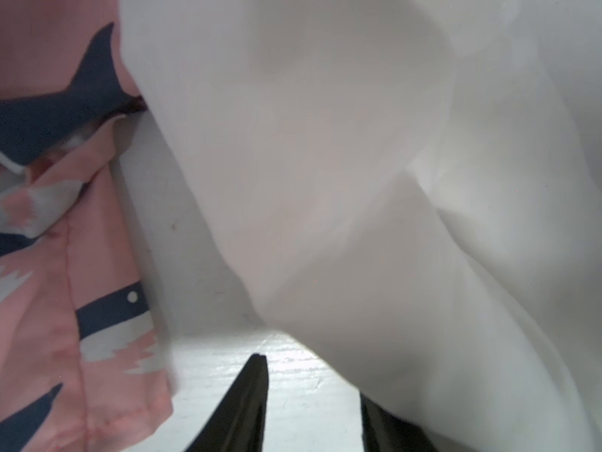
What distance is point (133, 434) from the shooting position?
0.098m

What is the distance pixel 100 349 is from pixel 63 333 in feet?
0.045

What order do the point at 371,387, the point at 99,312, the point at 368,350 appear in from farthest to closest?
the point at 368,350 → the point at 99,312 → the point at 371,387

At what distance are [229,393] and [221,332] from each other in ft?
0.169

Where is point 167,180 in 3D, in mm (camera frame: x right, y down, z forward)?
(-59, -19, 115)

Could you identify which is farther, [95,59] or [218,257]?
[218,257]

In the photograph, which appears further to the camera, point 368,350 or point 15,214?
point 368,350

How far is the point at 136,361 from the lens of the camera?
103 millimetres

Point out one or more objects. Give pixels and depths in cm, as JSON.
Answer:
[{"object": "pink patterned shorts", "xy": [35, 235], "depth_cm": 10.1}]

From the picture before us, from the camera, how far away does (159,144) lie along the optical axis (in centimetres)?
11.3

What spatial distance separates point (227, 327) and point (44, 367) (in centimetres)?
6.2

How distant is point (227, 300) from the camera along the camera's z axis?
12.4 cm

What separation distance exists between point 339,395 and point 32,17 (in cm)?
18.7

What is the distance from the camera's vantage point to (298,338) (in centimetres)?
12.4

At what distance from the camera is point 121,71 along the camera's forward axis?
92 mm

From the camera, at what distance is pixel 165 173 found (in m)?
0.115

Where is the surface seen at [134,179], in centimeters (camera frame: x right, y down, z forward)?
(-7.1, -1.9, 11.3)

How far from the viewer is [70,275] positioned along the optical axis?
0.100 m
